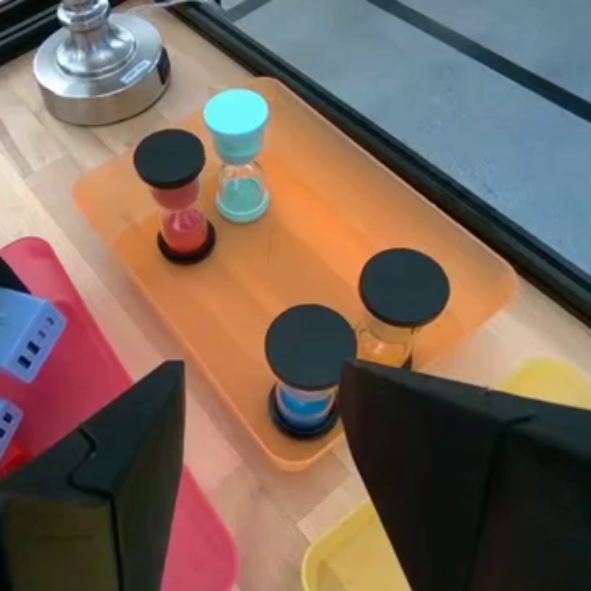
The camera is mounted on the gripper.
Euclidean distance to the orange tray at [347, 212] from fingertips: 0.348 m
